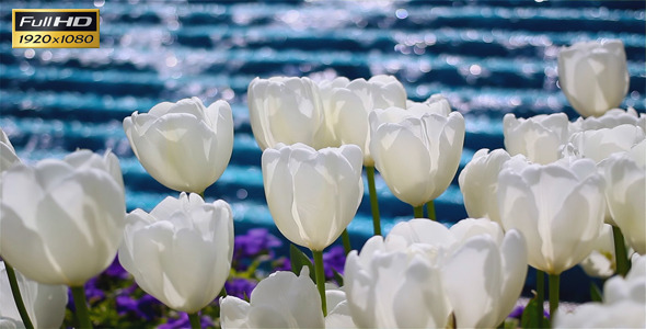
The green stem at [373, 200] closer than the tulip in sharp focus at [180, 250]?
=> No.
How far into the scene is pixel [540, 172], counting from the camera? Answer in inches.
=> Its depth is about 30.2 in.
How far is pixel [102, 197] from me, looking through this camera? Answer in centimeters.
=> That's 73.7 cm.
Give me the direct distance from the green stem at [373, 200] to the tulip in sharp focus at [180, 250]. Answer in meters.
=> That's roughly 0.201 m.
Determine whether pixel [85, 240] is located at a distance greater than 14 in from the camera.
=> Yes.
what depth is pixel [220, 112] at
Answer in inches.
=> Maybe 35.8 in.
